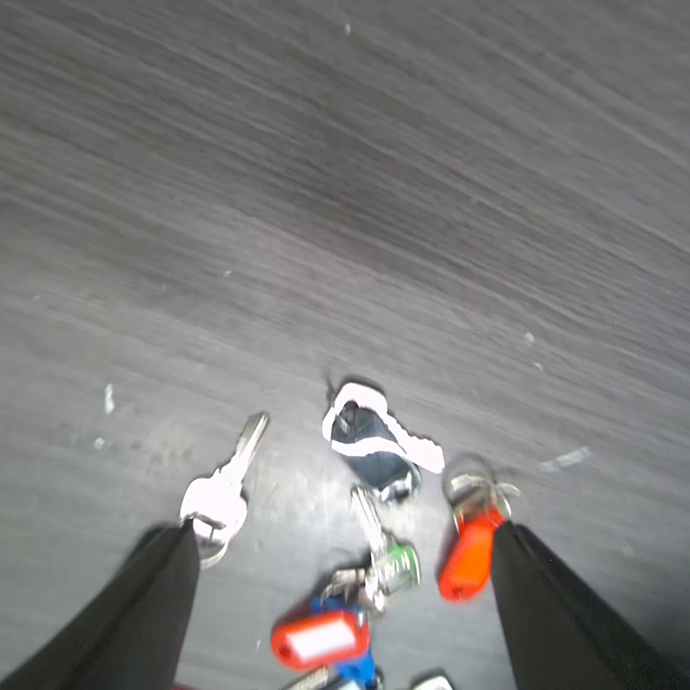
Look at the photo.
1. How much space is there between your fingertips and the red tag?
approx. 4.0 inches
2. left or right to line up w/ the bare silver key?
left
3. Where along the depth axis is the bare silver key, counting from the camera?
approx. 6.0 inches
